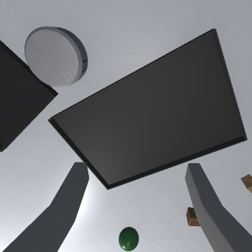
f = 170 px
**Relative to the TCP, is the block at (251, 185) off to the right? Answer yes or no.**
Yes

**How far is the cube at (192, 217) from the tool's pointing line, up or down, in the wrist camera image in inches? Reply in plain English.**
The up/down move of the end effector in its own frame that lines it up with the cube at (192, 217) is 12.6 inches down.

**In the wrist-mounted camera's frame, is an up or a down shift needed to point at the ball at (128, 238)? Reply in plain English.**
For the jaws to point directly at the ball at (128, 238), the camera frame direction is down.

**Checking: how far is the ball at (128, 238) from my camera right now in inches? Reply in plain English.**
From where the picture was taken, the ball at (128, 238) is about 17.6 inches away.

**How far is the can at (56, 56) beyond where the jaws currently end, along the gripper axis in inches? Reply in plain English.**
The axial distance from the jaws to the can at (56, 56) is 7.2 inches.

